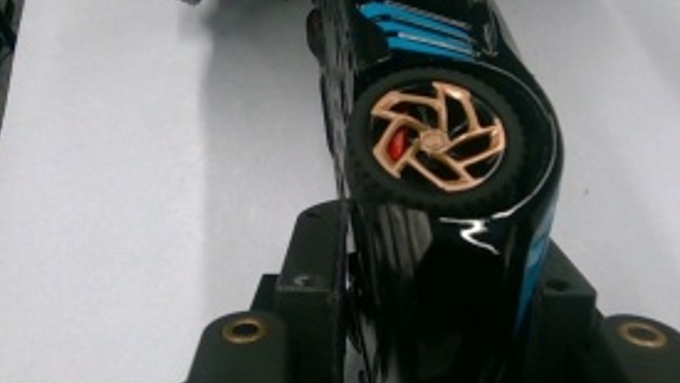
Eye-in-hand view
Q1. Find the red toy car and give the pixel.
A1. No red toy car visible.

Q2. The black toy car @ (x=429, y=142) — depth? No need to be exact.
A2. 6cm.

